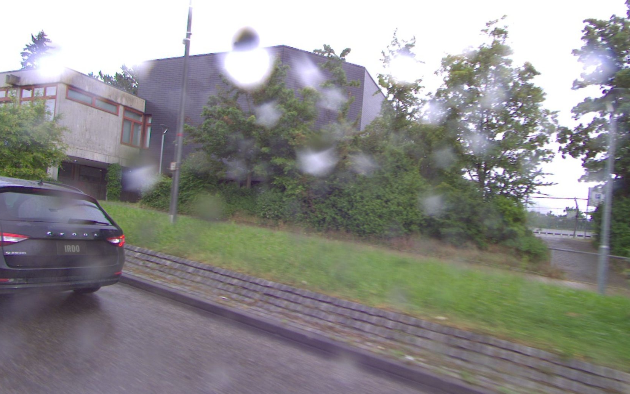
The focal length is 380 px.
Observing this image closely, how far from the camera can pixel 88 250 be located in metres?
4.26

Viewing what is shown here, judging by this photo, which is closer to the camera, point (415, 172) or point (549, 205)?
point (415, 172)

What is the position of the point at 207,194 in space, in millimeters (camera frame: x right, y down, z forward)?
(-4949, -98, 17745)

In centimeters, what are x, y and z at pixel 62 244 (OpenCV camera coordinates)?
(-267, 49, 410)

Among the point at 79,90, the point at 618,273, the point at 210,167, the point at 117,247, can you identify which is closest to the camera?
the point at 117,247

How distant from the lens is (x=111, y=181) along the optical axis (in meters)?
26.0

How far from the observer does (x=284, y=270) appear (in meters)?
6.11

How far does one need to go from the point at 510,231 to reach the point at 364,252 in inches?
328

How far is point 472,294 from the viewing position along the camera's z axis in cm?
523

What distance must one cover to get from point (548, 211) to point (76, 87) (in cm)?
4731

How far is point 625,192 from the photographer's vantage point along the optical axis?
45.4 feet

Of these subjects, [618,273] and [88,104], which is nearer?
[618,273]

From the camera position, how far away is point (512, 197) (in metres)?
16.5

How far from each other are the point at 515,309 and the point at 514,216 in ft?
33.6

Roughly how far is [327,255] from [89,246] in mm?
3685

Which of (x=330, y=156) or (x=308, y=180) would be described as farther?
(x=330, y=156)

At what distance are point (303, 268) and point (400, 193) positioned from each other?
9172mm

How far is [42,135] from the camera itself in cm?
1362

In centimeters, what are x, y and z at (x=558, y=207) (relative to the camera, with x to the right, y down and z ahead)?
(2946, 125, 4415)

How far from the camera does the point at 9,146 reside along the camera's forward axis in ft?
42.8

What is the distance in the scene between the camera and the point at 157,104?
27807 millimetres

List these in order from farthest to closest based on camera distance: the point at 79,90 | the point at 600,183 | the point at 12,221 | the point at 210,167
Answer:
1. the point at 79,90
2. the point at 210,167
3. the point at 600,183
4. the point at 12,221

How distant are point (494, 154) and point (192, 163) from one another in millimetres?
12532
